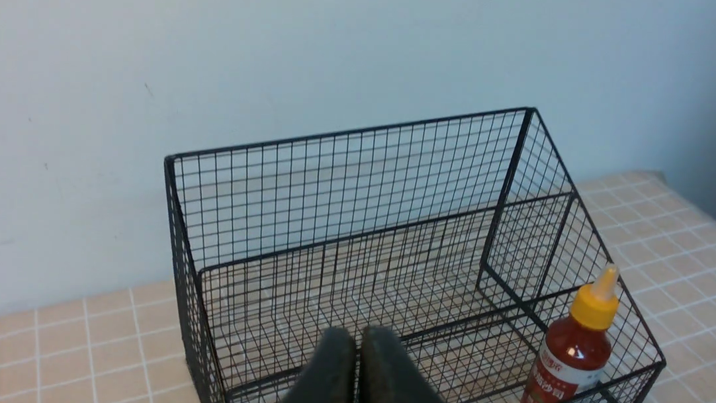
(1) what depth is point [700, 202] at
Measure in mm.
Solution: 1166 mm or so.
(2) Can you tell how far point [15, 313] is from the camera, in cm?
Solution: Around 60.6 cm.
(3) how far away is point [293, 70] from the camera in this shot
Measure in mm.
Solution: Roughly 602 mm from the viewpoint.
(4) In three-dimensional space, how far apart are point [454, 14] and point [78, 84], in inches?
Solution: My estimate is 15.0 in.
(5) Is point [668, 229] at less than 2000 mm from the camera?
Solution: yes
